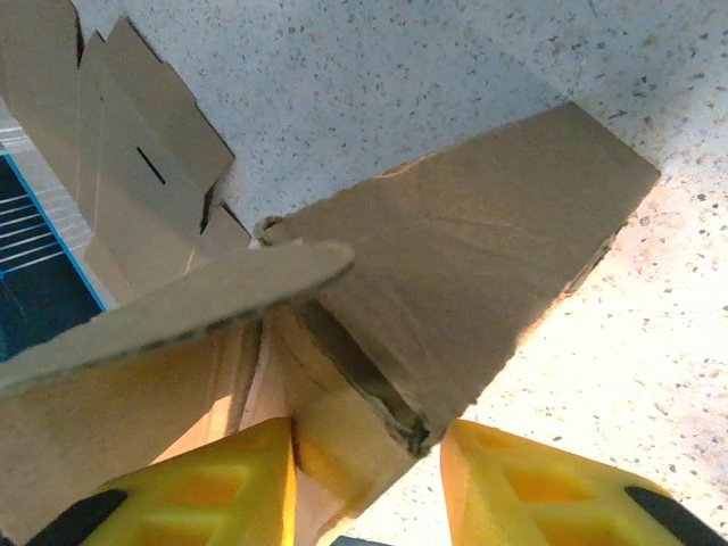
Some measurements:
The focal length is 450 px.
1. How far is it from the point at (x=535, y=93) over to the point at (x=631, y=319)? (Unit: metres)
0.094
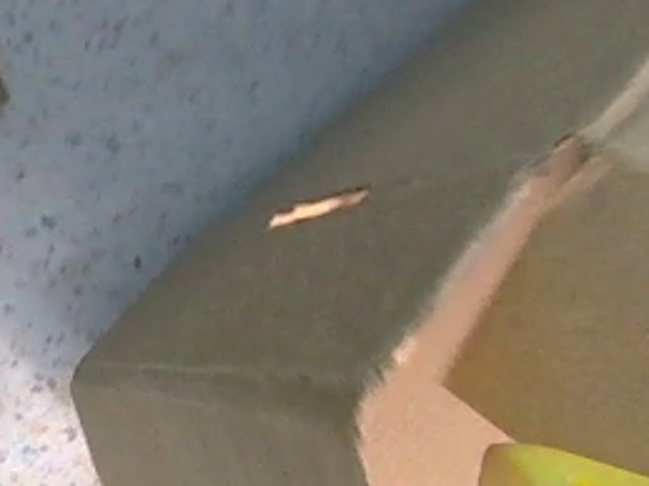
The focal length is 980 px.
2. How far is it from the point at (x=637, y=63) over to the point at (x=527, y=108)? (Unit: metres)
0.023
